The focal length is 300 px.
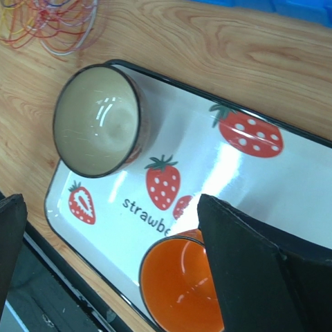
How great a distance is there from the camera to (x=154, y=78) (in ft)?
1.183

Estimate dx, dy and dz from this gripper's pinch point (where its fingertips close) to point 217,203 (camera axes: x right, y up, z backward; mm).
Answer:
(48, 1, 18)

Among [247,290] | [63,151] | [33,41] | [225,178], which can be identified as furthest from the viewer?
[33,41]

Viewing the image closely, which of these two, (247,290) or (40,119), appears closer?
(247,290)

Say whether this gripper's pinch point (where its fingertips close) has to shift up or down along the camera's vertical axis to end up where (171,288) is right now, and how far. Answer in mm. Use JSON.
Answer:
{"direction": "down", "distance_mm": 105}

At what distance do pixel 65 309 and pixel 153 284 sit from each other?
237 millimetres

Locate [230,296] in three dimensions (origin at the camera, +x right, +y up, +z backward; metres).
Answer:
(0.023, -0.048, -0.114)

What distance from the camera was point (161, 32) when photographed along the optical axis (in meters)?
0.369

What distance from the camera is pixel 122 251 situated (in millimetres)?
389

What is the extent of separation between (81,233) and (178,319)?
20.3 cm

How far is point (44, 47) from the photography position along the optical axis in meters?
0.467

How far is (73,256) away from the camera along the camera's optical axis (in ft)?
1.423

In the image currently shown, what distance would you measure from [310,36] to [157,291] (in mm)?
277

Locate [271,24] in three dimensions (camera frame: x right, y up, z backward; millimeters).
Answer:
(102, 140, -315)

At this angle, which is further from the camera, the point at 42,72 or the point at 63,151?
the point at 42,72

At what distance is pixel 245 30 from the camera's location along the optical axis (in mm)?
325

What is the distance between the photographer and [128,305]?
0.379 metres

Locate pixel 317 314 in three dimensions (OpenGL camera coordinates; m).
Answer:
(0.032, -0.032, -0.070)

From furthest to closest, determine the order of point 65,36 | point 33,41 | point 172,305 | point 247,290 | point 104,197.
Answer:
point 33,41, point 65,36, point 104,197, point 172,305, point 247,290

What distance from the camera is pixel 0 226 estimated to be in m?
0.105

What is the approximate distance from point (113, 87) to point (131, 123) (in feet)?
0.163

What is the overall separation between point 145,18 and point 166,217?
0.251m

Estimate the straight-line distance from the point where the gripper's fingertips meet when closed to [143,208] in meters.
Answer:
0.231

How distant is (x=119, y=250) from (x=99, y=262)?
0.037 metres

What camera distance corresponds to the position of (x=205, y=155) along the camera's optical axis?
1.115ft

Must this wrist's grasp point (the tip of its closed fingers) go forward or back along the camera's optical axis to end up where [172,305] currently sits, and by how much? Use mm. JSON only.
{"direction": "forward", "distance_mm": 139}

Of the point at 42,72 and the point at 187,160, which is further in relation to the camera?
the point at 42,72
